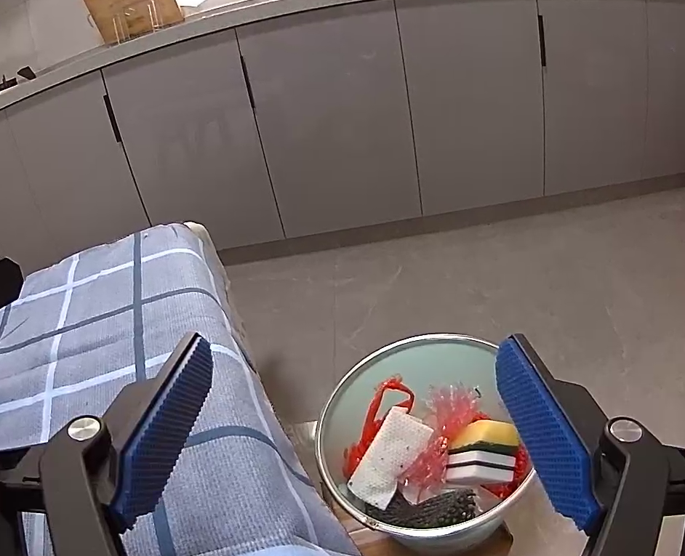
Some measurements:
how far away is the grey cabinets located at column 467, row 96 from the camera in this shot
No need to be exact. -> 1.13 m
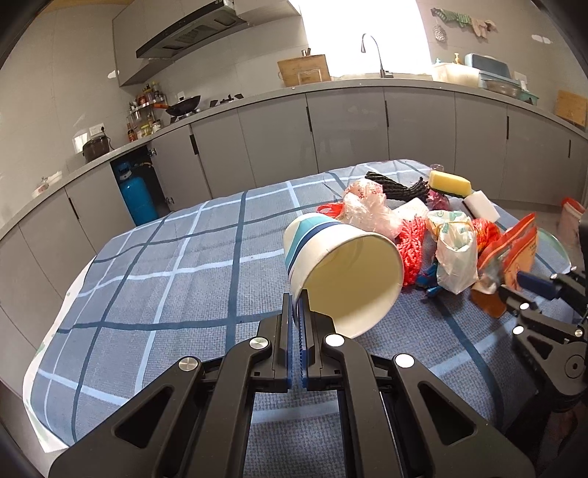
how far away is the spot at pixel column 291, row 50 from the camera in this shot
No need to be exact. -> 1.30 m
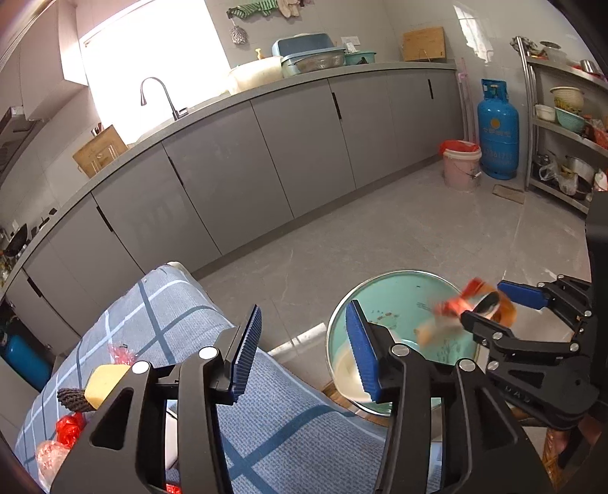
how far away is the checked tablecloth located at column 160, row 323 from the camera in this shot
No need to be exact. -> 0.28 m
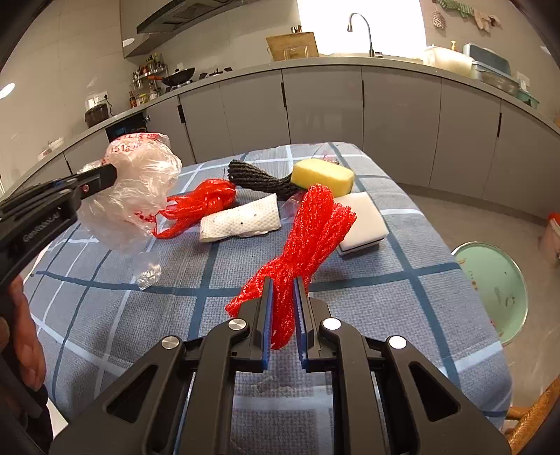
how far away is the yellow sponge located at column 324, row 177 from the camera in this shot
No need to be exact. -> 0.23 m
